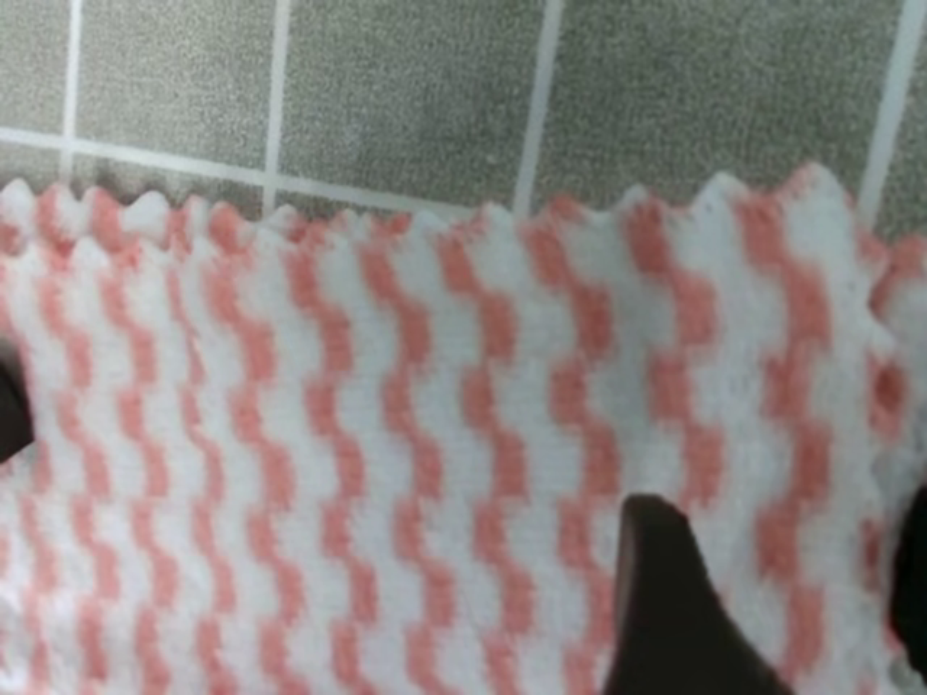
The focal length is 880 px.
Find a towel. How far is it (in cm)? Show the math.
Pixel: (336, 459)
Opposite edges: (35, 430), (917, 430)
Size in the image = 917 − 35 = 882 px
Physical size ≈ 15.6 cm
Distance from the camera = focal length × physical size ÷ size in the image = 880 × 15.6 ÷ 882 = 15.6 cm
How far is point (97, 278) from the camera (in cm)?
16.5
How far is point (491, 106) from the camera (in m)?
0.134
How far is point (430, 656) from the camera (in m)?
0.150
